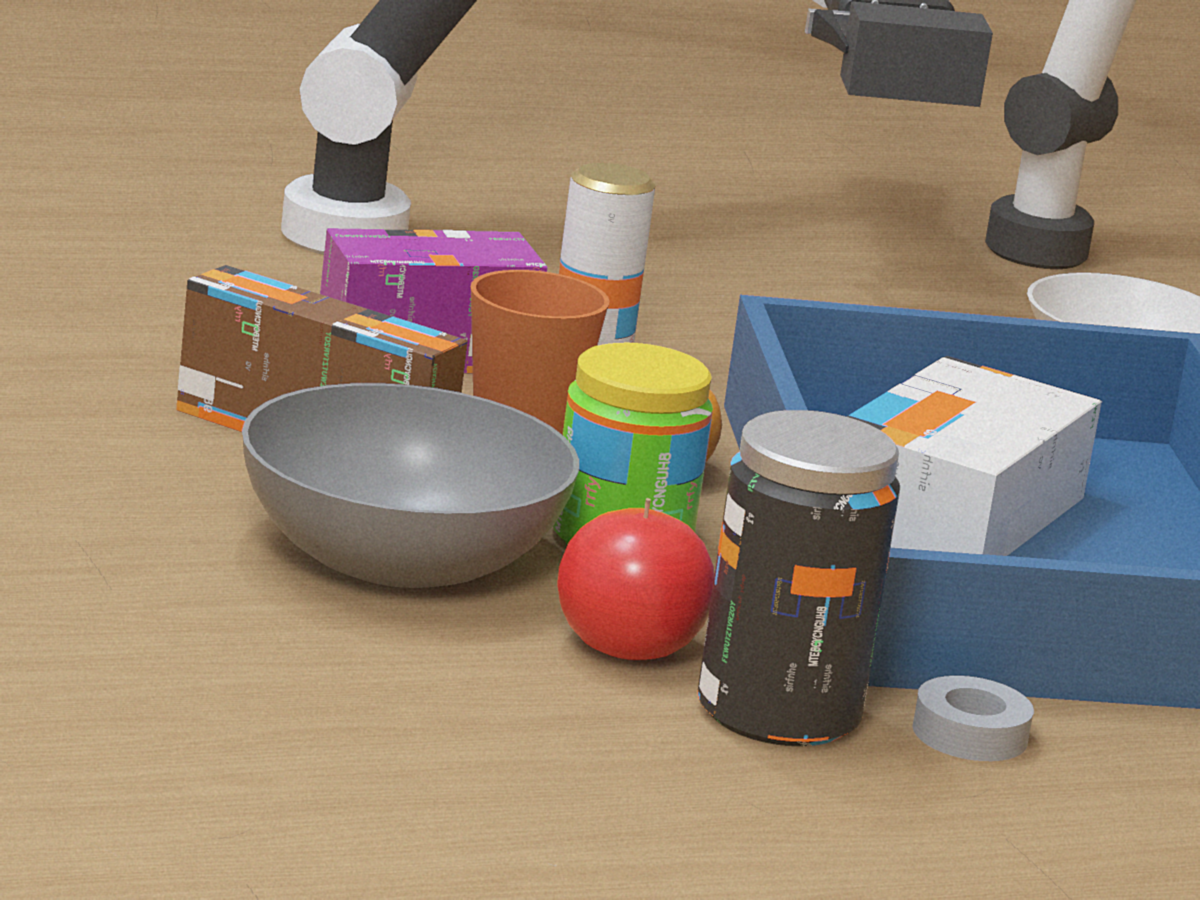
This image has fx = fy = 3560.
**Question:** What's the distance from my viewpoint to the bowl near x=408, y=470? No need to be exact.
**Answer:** around 7 ft

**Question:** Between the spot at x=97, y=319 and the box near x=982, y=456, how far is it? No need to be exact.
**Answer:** around 2 ft

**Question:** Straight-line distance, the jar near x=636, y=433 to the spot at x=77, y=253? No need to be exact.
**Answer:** around 2 ft

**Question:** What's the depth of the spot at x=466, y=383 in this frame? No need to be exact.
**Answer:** around 7 ft

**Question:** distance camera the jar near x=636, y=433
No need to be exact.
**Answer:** around 6 ft

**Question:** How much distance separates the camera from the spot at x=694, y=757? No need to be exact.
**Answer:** around 6 ft

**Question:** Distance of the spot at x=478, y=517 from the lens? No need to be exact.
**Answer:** around 6 ft

